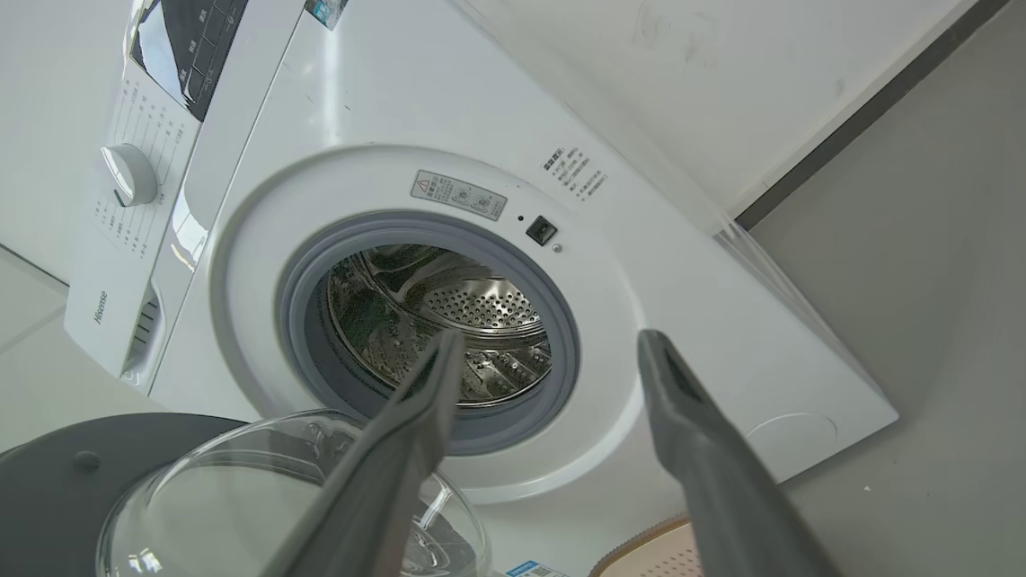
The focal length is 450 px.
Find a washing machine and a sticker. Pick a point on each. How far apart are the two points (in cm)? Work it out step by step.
Washing machine: at (359, 196), depth ≈ 41.1 cm
Sticker: at (443, 190), depth ≈ 40.4 cm
Gap across the image ≈ 7.9 cm
Depth gap = 41.1 − 40.4 = 0.7 cm
Total distance = √(gap across the image² + depth gap²) = √(7.9² + 0.7²) = 7.9 cm
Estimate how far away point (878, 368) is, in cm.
59.3
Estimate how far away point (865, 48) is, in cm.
78.9
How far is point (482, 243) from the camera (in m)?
0.430
